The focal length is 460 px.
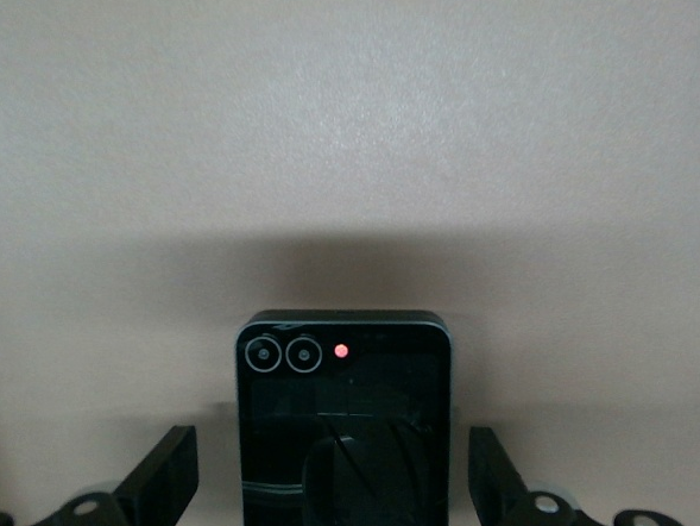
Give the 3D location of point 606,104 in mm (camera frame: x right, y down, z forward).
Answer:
(82, -51, 145)

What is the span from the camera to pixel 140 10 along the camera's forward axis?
0.147 meters

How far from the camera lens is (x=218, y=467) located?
16.9 centimetres

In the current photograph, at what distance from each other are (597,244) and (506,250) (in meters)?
0.030

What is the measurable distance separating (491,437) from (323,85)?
121mm

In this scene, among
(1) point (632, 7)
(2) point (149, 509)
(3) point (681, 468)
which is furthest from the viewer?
(3) point (681, 468)

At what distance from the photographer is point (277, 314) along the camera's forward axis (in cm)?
14.9

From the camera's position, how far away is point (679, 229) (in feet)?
0.491

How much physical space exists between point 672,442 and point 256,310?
0.155m

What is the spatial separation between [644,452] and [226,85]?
19.3 centimetres

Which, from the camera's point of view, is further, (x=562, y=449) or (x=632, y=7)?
(x=562, y=449)

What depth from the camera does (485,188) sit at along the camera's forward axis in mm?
150

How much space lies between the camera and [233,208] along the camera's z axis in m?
0.155

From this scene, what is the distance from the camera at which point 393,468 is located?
0.144 m

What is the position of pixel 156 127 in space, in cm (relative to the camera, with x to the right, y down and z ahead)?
(-6.4, -4.4, 15.2)

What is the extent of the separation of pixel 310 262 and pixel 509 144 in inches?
2.99

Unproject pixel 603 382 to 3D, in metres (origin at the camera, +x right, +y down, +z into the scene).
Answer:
(0.089, 0.042, 0.158)

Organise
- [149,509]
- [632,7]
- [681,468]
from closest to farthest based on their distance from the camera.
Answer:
1. [149,509]
2. [632,7]
3. [681,468]

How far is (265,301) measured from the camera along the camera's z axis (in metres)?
0.159

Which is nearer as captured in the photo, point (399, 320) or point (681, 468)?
point (399, 320)

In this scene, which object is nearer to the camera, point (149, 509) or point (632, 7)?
point (149, 509)

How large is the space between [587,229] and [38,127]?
185mm

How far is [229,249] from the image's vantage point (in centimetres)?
15.7
